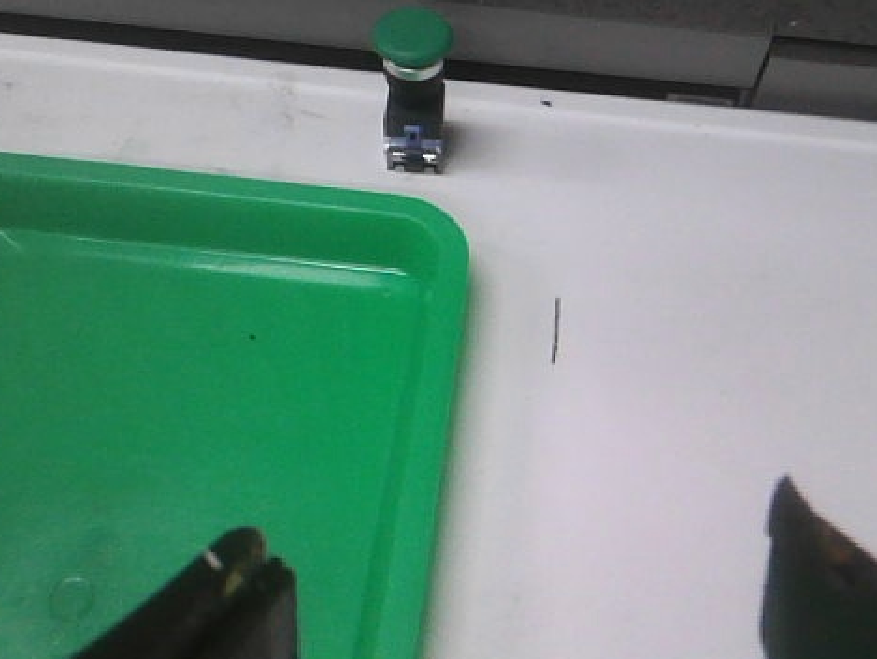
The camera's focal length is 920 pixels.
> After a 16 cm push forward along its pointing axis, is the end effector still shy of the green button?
yes
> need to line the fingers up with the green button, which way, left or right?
left
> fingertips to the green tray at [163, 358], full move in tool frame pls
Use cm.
left: 15.5 cm, then down: 8.1 cm, then forward: 27.8 cm
